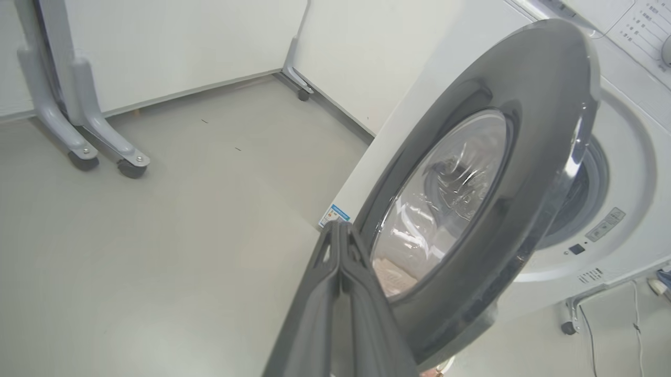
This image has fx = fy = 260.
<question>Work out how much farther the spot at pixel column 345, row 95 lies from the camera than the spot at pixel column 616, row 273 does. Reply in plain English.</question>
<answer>Compared with the spot at pixel column 616, row 273, the spot at pixel column 345, row 95 is farther from the lens by 681 mm.</answer>
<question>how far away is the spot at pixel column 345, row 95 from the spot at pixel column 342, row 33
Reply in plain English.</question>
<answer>The direct distance between the spot at pixel column 342, row 33 and the spot at pixel column 345, row 95 works out to 243 mm.</answer>
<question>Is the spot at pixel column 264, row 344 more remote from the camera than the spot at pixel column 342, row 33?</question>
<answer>No.</answer>
